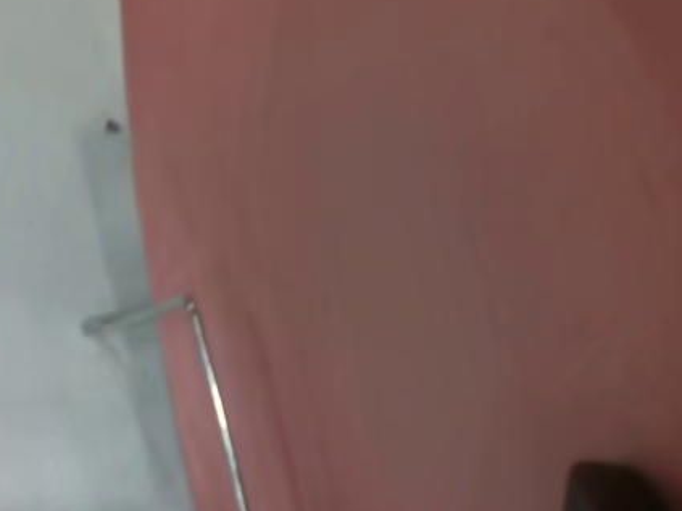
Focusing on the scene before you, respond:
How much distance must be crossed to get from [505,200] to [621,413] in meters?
0.04

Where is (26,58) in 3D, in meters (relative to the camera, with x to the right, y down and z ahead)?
(-0.098, -0.062, 0.306)

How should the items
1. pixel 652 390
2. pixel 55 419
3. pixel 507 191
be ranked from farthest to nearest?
1. pixel 55 419
2. pixel 507 191
3. pixel 652 390

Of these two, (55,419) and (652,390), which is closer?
(652,390)

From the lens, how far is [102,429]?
283 mm

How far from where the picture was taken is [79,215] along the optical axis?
29.9cm

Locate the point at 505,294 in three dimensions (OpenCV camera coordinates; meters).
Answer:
(0.027, 0.006, 0.161)

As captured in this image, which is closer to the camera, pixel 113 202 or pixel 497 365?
pixel 497 365

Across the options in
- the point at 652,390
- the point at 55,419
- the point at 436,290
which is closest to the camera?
the point at 652,390

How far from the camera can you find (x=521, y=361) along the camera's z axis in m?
0.16

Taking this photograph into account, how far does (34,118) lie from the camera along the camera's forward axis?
0.30 m

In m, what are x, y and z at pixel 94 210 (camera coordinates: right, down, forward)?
(-0.076, -0.014, 0.301)

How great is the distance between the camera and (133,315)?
0.30 m

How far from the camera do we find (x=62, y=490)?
0.27 metres

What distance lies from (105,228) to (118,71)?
0.05 meters

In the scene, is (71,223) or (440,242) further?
(71,223)

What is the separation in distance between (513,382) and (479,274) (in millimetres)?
19

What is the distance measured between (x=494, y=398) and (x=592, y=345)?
0.092 feet

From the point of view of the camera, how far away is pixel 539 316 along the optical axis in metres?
0.15

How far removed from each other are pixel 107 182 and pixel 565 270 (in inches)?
7.52

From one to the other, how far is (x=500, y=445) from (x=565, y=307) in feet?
0.11

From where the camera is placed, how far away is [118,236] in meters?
0.30

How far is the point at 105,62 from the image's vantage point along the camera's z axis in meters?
0.32
